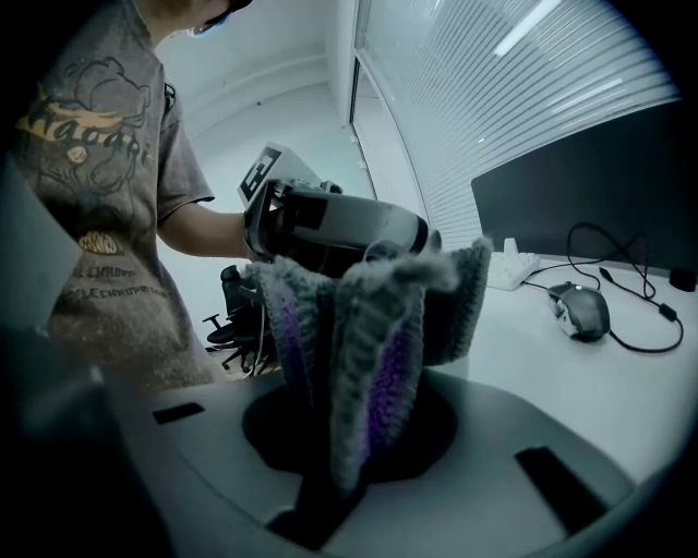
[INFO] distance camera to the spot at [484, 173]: 0.353 m
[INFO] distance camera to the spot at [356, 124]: 1.482 m
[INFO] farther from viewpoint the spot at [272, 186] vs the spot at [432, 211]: the spot at [432, 211]
